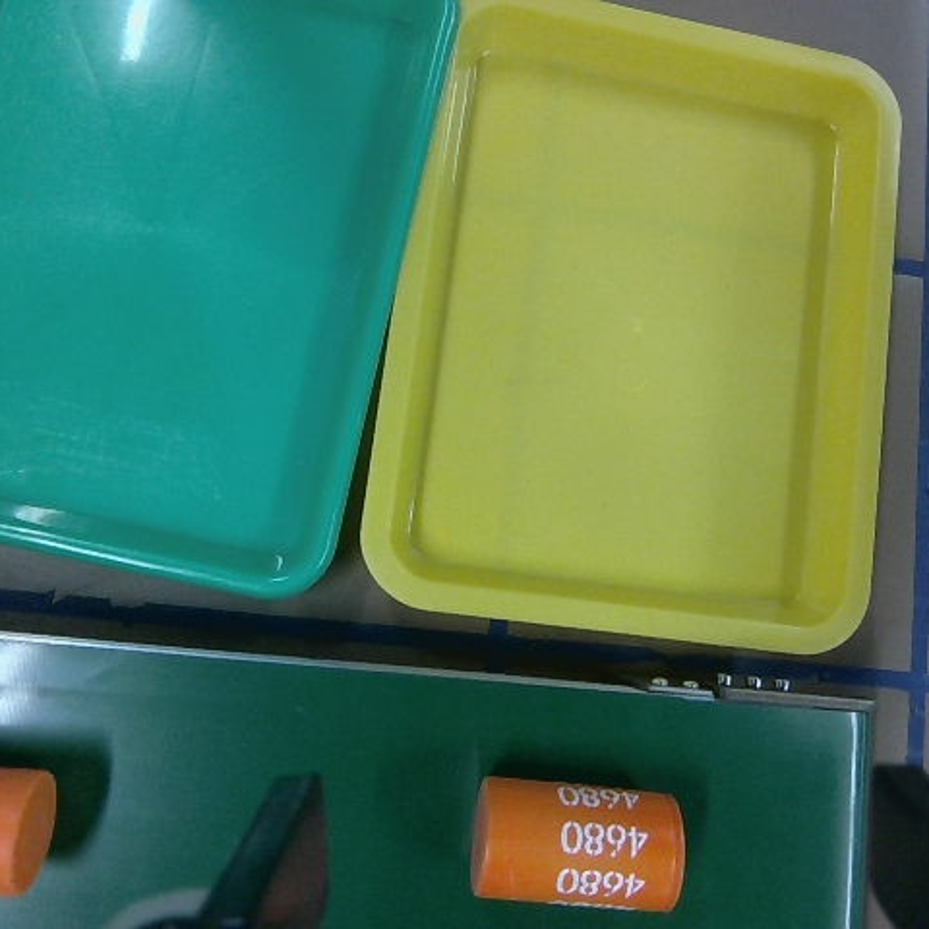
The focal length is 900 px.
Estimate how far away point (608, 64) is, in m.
0.498
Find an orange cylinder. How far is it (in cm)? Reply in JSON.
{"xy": [552, 842], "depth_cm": 35.4}
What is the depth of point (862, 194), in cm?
50.0
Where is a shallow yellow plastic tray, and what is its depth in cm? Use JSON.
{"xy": [629, 430], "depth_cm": 48.2}
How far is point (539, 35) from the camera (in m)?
0.486
